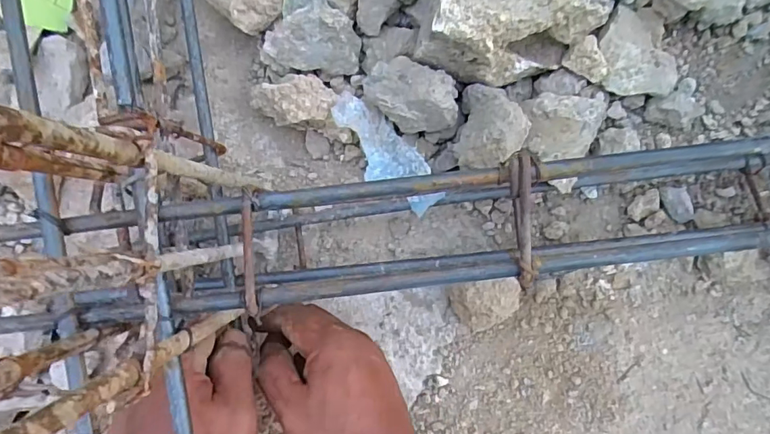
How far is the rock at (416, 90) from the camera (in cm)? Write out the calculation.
Opposite edges: (363, 94), (457, 94)
True span ≈ 7.0 cm
Span in the image = 457 - 363 = 94 px
Focal length ≈ 490 px
Depth = focal length · true span / span in the image = 490 · 7.0 / 94 = 36.5 cm
